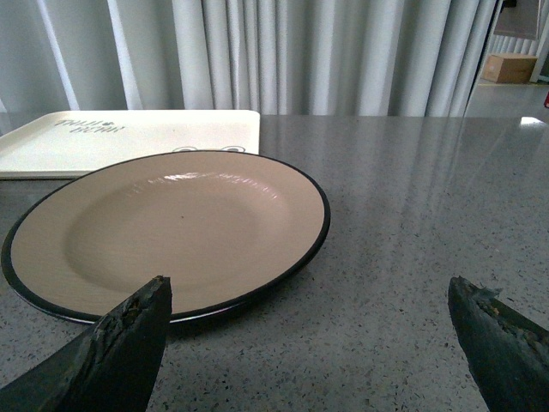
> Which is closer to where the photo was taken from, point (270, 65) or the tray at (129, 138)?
the tray at (129, 138)
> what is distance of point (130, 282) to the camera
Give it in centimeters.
24.1 cm
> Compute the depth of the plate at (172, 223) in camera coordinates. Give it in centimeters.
30.0 cm
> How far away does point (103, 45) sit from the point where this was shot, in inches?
25.2 in
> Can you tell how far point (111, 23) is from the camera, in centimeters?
61.4 cm
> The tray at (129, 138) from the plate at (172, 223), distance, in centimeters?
30.1 cm
